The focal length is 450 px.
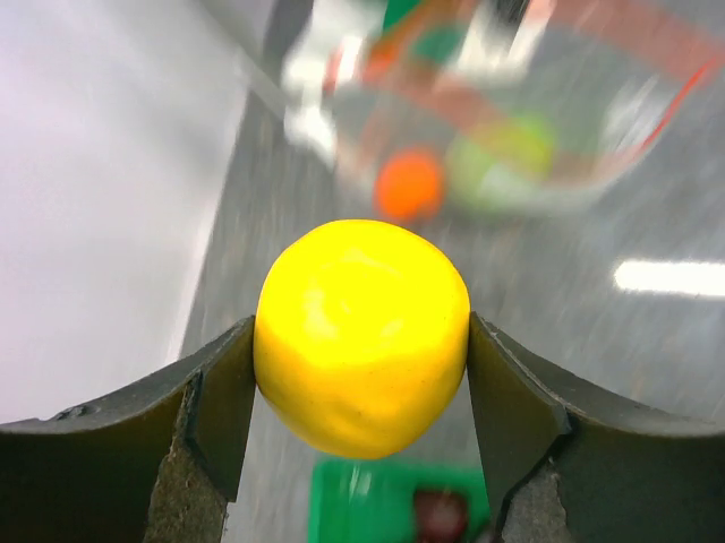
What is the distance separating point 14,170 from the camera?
0.43 meters

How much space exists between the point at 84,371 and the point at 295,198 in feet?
1.06

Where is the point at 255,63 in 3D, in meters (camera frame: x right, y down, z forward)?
(-0.121, -0.224, 0.470)

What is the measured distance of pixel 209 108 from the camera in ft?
2.08

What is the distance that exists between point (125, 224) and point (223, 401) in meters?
0.51

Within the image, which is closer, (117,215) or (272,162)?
(117,215)

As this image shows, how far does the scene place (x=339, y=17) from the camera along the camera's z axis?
0.63 metres

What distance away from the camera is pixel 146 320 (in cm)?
56.7

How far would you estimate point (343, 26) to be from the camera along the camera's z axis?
625 millimetres

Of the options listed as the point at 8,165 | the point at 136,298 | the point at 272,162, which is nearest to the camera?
the point at 8,165

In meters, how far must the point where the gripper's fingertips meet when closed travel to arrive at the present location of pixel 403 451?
0.34

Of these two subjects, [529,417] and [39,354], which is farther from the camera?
[39,354]

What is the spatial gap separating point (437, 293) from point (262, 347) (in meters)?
0.05

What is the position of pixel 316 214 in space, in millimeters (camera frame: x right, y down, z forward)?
(-67, -76, 569)

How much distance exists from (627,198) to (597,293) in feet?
0.33

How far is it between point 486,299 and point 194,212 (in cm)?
41.8

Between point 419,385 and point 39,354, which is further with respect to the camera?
point 39,354

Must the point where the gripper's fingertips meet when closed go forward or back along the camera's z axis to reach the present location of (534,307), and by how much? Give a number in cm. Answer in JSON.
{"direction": "forward", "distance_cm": 28.5}

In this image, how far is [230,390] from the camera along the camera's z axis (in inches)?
4.45

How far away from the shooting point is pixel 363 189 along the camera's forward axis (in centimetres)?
54.0

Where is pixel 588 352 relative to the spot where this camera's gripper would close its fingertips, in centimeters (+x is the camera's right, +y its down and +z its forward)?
(20.3, 5.4, 25.5)

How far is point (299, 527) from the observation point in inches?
18.10

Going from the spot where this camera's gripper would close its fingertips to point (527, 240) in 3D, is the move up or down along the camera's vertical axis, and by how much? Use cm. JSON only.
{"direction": "up", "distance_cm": 5.3}

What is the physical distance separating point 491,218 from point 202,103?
434 mm

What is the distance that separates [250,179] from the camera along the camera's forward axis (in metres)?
0.63

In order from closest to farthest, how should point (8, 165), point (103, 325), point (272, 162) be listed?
point (8, 165) < point (103, 325) < point (272, 162)

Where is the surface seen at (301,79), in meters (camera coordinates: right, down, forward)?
(-0.094, -0.271, 0.617)
